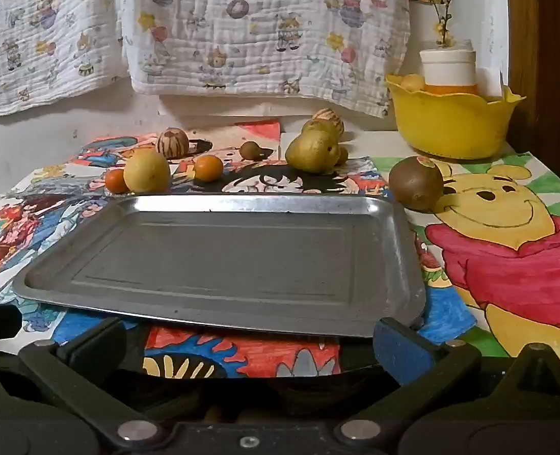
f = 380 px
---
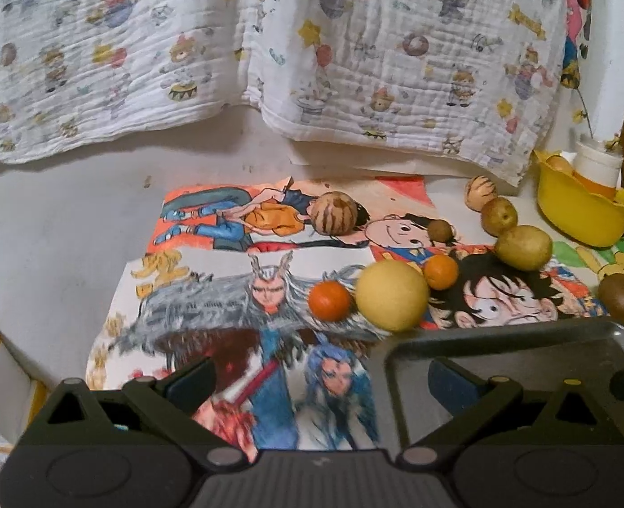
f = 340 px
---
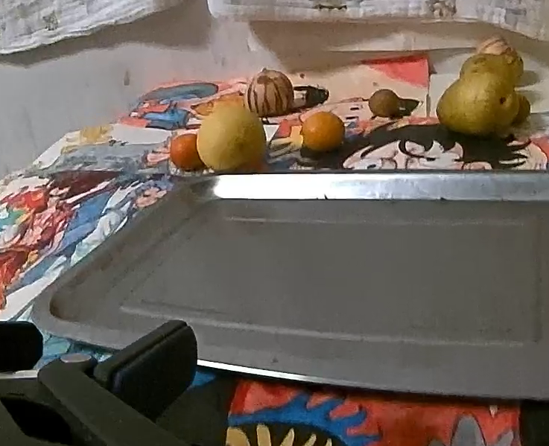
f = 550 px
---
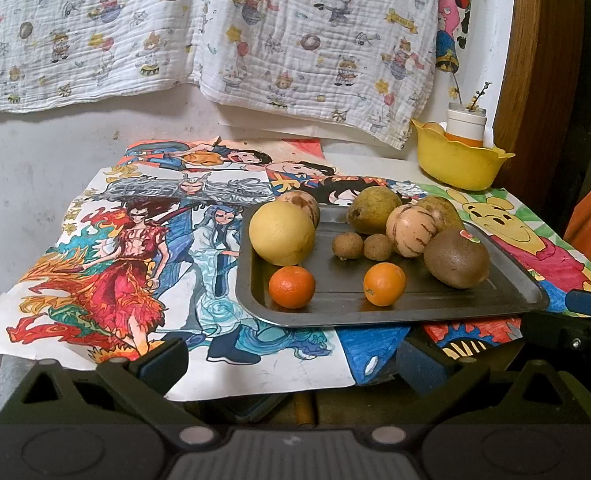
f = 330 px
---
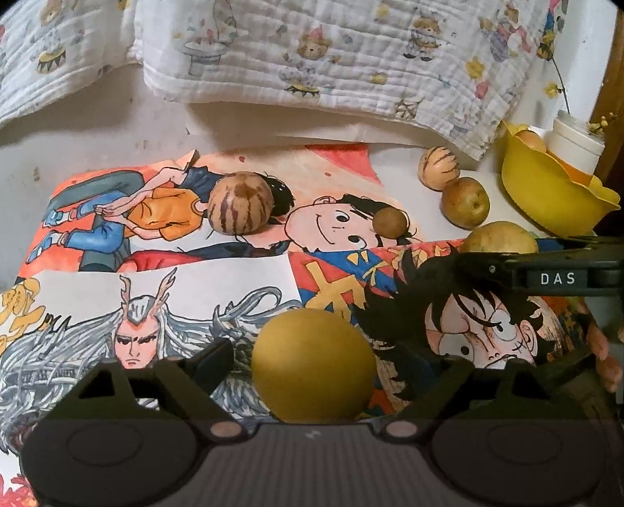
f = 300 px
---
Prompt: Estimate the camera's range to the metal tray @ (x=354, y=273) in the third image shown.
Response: 29.7 cm

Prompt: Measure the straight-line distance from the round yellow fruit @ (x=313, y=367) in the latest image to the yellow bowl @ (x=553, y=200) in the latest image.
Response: 36.3 cm

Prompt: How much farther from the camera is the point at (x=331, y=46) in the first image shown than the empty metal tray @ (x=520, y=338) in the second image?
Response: 31.2 cm

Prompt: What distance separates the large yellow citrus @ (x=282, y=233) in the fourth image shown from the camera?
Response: 26.4 cm

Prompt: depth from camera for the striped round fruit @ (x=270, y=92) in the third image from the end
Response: 55.8 cm

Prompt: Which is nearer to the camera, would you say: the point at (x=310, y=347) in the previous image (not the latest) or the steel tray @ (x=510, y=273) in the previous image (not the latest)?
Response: The point at (x=310, y=347) in the previous image (not the latest)

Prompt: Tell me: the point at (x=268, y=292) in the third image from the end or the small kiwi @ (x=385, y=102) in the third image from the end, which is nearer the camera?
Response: The point at (x=268, y=292) in the third image from the end

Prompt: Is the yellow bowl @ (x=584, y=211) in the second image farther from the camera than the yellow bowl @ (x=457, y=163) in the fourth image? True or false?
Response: False

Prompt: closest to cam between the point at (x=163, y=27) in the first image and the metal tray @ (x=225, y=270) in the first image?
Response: The metal tray @ (x=225, y=270) in the first image

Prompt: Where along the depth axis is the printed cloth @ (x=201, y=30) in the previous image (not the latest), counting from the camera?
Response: 46.0 cm

